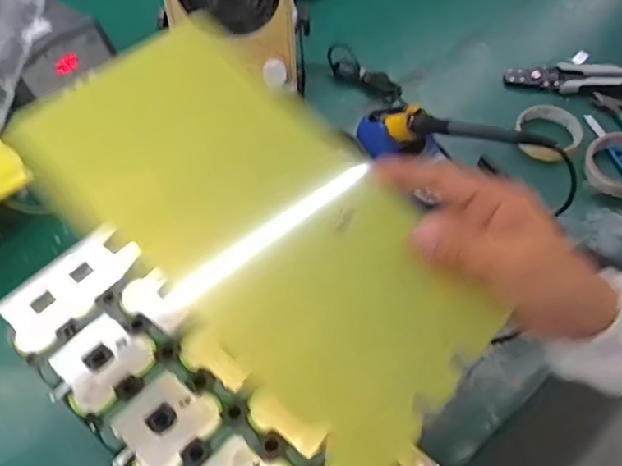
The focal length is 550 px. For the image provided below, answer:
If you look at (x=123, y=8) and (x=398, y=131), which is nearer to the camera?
(x=398, y=131)

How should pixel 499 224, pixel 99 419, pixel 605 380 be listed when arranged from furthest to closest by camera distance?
pixel 99 419 > pixel 605 380 > pixel 499 224

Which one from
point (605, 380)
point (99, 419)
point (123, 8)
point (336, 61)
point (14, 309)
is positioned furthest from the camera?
point (123, 8)

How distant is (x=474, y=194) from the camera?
0.313 m

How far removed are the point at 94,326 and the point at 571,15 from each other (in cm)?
93.8

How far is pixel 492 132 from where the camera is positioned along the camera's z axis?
21.03 inches

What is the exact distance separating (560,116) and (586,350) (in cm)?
44.6

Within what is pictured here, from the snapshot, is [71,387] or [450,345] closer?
[450,345]

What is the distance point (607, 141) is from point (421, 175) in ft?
1.587

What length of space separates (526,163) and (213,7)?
1.302 feet

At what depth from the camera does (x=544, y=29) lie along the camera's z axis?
103.0cm

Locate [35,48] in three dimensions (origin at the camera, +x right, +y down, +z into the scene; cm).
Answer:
(-32.1, -21.6, 66.9)

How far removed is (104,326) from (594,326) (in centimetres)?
33.8

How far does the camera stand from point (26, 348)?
413 millimetres

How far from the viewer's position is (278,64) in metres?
0.648

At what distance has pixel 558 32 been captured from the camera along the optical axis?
1002mm

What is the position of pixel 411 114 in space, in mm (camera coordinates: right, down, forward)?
(111, -131, 609)

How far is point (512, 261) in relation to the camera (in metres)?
0.310

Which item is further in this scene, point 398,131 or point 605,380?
point 398,131

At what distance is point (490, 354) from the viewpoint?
20.60 inches

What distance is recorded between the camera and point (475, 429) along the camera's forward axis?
50.1 cm

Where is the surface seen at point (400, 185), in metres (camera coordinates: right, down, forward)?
(0.054, -0.029, 0.332)

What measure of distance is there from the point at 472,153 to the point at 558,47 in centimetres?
49.2
